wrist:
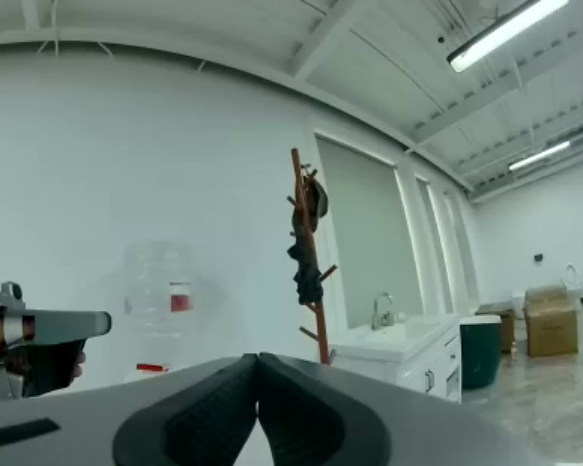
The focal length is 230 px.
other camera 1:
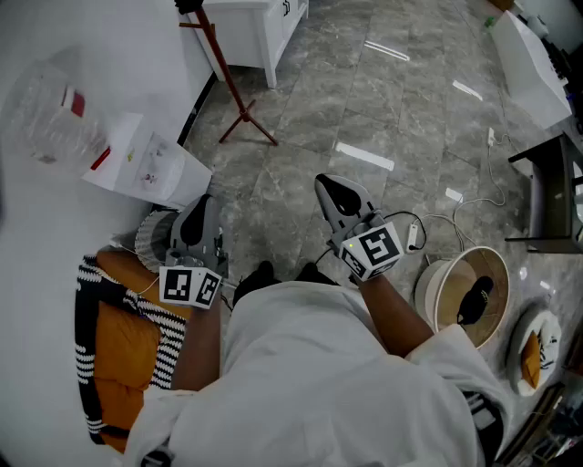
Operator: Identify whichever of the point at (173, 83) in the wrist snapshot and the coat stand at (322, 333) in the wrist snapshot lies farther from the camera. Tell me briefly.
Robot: The point at (173, 83) in the wrist snapshot sits farther back.
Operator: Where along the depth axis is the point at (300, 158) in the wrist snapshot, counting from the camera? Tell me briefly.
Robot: 5.4 ft, roughly.
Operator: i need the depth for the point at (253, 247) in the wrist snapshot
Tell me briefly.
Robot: Its depth is about 4.0 ft.
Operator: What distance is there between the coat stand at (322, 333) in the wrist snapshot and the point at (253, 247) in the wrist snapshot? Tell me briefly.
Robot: ~2.0 ft
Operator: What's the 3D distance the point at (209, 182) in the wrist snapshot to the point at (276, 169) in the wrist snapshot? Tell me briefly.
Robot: Approximately 1.5 ft.
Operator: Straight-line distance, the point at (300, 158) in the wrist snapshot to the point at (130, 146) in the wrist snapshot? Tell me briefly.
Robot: They're about 3.7 ft apart.
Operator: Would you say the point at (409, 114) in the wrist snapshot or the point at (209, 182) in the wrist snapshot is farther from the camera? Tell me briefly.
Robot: My answer is the point at (409, 114) in the wrist snapshot.
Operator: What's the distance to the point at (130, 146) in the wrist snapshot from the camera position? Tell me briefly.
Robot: 3.1 ft from the camera.
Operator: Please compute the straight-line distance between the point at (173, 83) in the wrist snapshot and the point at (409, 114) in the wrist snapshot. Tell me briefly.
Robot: Estimated: 8.0 ft.
